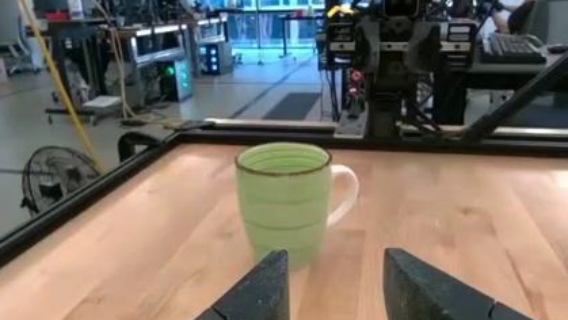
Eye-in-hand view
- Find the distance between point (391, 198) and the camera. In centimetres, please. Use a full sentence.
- Point (391, 198) is at a depth of 55.9 centimetres.
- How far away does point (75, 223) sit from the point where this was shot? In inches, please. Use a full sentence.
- Along the camera's viewing axis, point (75, 223) is 20.6 inches out.
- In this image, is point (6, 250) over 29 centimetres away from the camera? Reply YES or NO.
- YES
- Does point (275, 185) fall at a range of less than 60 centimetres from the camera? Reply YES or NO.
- YES
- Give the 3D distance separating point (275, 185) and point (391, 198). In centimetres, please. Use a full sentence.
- The vector from point (275, 185) to point (391, 198) has a length of 24.1 centimetres.
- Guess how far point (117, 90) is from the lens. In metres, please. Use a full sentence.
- Along the camera's viewing axis, point (117, 90) is 5.289 metres out.
